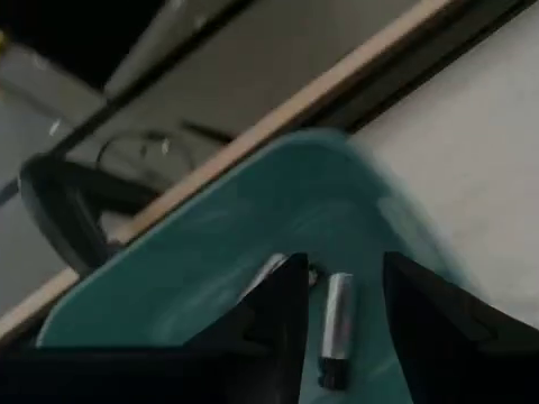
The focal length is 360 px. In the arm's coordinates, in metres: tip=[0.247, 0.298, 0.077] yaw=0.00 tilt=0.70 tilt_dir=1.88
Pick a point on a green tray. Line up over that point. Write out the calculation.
Green tray: at (230, 247)
Where the gripper would land: (367, 286)
Error right in the picture ≈ -0.063 m
Error up in the picture ≈ 0.019 m
Picture right, in the arm's axes = (cos(yaw), sin(yaw)) = (cos(0.00), sin(0.00)) = (1.000, 0.000)
Picture up, in the arm's axes = (-sin(yaw), cos(yaw)) = (0.000, 1.000)
Move = error right × picture right + error up × picture up = -0.063 × (1.000, 0.000) + 0.019 × (0.000, 1.000) = (-0.063, 0.019) m
Target = tip + move = (0.247, 0.298) + (-0.063, 0.019) = (0.184, 0.317) m
Length of the move = √((-0.063)² + 0.019²) = 0.066 m
Lined up to begin with (within 0.02 m)? 0.066 ≥ 0.02, so no
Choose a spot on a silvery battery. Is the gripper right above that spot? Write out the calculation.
Silvery battery: at (336, 326)
Where the gripper would land: (367, 286)
Error right in the picture ≈ -0.013 m
Error up in the picture ≈ -0.017 m
Picture right, in the arm's axes = (cos(yaw), sin(yaw)) = (cos(0.00), sin(0.00)) = (1.000, 0.000)
Picture up, in the arm's axes = (-sin(yaw), cos(yaw)) = (0.000, 1.000)
Move = error right × picture right + error up × picture up = -0.013 × (1.000, 0.000) + (-0.017) × (0.000, 1.000) = (-0.013, -0.017) m
Target = tip + move = (0.247, 0.298) + (-0.013, -0.017) = (0.234, 0.281) m
Length of the move = √((-0.013)² + (-0.017)²) = 0.021 m
Lined up (within 0.02 m)? 0.021 ≥ 0.02, so no
